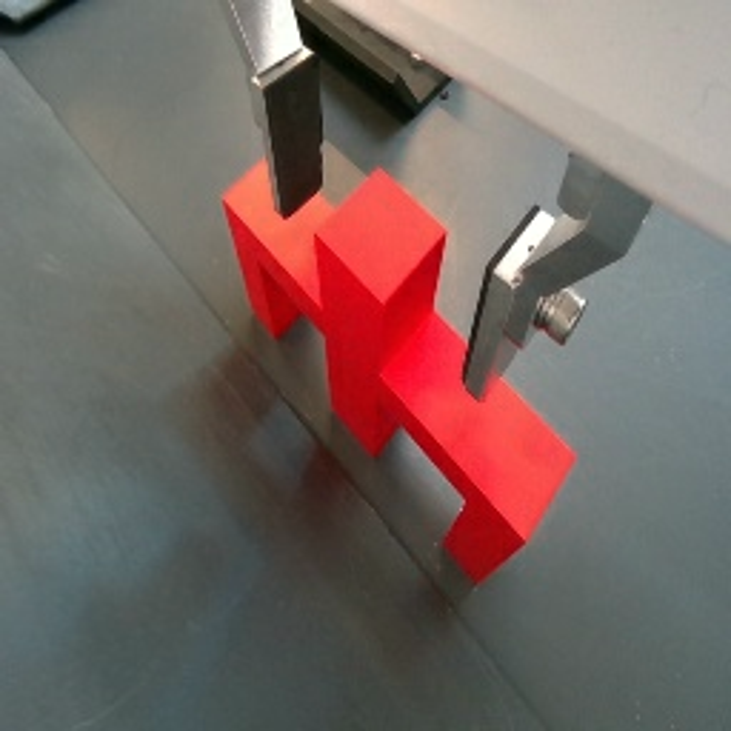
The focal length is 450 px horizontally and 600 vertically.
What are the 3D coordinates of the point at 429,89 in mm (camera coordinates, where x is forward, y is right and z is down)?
(304, 50, -142)

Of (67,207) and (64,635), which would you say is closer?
(64,635)

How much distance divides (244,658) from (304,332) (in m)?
0.143

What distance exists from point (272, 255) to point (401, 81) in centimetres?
14.9

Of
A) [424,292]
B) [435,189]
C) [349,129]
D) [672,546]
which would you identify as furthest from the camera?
[349,129]

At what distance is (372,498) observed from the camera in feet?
0.693

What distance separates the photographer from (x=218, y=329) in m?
0.229

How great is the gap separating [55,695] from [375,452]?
0.142 m

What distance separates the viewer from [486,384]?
145 millimetres

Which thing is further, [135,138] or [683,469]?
[135,138]

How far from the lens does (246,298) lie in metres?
0.254

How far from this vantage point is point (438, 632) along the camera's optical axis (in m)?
0.169

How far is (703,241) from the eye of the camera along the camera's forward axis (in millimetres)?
266

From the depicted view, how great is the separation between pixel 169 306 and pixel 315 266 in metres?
0.088

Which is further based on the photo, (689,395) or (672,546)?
(689,395)

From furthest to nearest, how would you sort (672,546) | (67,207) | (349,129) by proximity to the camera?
(349,129) → (67,207) → (672,546)

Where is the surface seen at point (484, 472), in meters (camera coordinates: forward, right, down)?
(0.145, 0.041, 0.026)

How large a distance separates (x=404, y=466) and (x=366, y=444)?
2.1cm

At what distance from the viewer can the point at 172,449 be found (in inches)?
6.27

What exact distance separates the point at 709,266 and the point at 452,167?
6.20 inches

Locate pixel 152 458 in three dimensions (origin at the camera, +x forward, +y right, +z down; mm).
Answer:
(152, -70, 24)

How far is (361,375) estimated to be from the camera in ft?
0.568

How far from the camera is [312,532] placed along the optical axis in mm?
170
